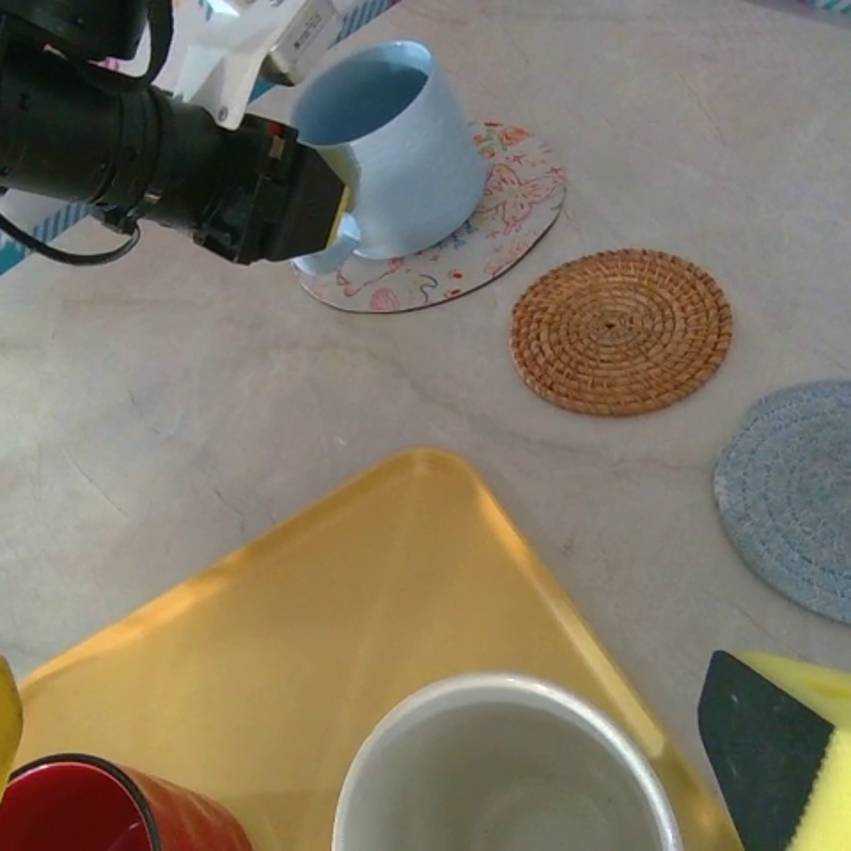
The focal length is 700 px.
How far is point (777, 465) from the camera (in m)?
0.290
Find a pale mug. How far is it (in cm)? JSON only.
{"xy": [490, 761], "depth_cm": 23.2}
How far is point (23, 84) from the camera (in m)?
0.249
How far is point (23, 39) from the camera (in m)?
0.244
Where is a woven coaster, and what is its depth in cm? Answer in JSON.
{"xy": [821, 477], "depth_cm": 28.1}
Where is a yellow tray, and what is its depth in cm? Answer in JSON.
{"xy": [242, 690], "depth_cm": 31.7}
